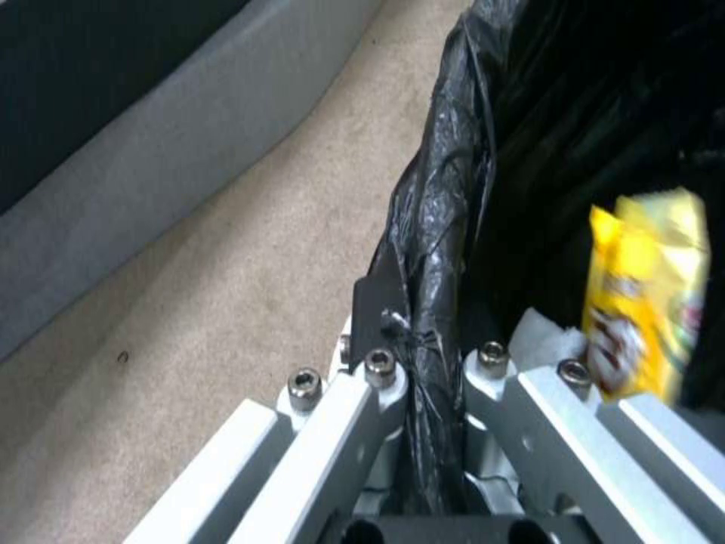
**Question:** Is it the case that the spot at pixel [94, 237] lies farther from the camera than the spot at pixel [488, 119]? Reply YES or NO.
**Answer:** YES

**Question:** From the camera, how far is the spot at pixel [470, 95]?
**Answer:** Approximately 135 mm

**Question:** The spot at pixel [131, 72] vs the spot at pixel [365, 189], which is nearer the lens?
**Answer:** The spot at pixel [131, 72]

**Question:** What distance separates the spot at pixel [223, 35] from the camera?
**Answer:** Approximately 526 mm

